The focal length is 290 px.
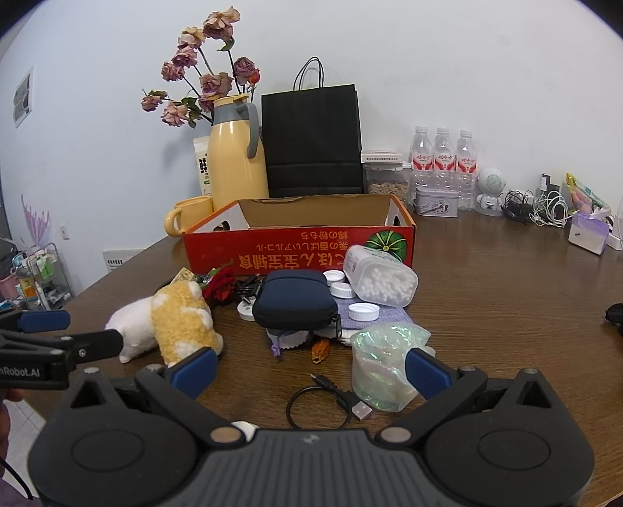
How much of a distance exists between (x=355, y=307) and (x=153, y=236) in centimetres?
106.0

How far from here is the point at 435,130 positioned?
67.0 cm

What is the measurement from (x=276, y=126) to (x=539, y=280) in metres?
0.68

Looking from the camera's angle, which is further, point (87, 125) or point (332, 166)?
point (87, 125)

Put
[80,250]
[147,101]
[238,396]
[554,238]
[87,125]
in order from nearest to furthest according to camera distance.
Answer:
1. [238,396]
2. [554,238]
3. [147,101]
4. [87,125]
5. [80,250]

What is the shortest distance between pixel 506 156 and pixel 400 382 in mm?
807

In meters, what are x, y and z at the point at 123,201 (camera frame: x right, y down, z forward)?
(-0.807, -0.339, 1.013)

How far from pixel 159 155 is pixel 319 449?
111.9 cm

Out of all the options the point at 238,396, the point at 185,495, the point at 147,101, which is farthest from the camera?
the point at 147,101

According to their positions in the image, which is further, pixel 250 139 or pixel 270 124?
pixel 270 124

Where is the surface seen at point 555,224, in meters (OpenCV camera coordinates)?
(0.673, -0.158, 0.581)

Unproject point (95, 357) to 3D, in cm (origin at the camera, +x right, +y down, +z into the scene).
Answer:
(-13.8, 4.9, 14.2)

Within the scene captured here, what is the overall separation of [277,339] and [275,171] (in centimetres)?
58.8

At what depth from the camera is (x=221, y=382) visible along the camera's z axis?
0.758ft

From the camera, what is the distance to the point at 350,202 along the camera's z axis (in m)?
0.56

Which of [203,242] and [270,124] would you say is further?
[270,124]

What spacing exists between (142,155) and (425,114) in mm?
993

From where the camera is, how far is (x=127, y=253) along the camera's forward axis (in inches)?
44.30

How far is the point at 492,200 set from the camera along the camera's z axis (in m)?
0.67

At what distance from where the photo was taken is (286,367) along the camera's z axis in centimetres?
24.5

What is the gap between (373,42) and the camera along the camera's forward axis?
587 millimetres

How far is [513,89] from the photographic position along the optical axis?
53.8 cm

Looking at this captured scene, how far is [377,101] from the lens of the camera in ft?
2.21
